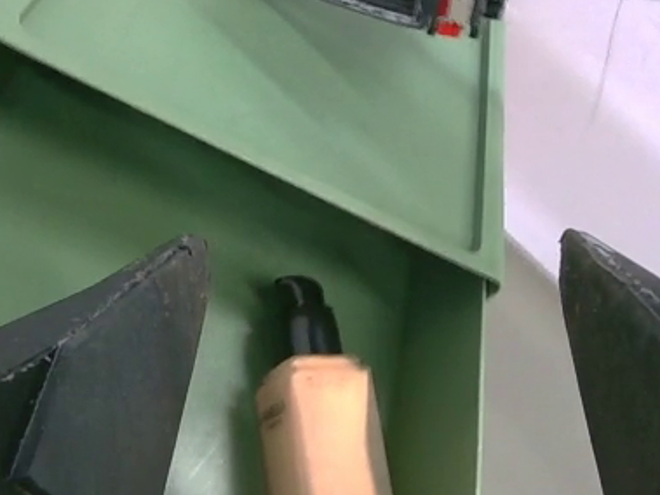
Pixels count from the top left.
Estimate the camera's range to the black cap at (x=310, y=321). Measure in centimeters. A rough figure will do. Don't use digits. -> twenty-four centimetres
